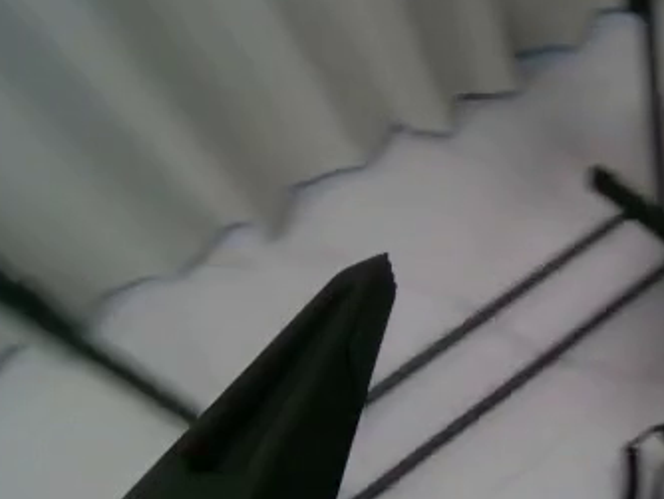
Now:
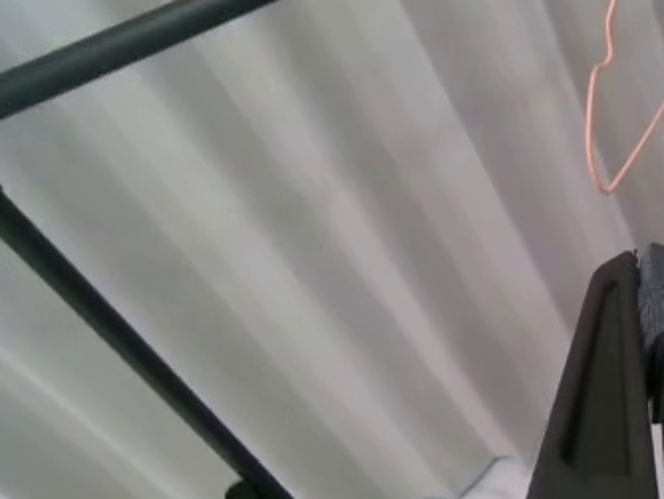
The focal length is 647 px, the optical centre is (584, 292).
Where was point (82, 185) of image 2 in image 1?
out of view
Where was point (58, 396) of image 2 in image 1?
out of view
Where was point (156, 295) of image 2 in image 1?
out of view
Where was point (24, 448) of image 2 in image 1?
out of view
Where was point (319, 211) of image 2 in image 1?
out of view
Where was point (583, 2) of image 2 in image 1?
out of view
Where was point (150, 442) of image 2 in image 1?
out of view
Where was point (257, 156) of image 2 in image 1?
out of view
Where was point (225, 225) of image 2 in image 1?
out of view
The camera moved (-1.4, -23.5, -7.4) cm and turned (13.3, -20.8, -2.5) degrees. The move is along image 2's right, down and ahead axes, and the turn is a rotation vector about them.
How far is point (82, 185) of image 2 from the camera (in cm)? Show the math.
Same point in image 1: out of view, so can't triangulate
Estimated depth ≈ 98.8 cm
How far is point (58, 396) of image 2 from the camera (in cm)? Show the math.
Same point in image 1: out of view, so can't triangulate
Estimated depth ≈ 110.1 cm
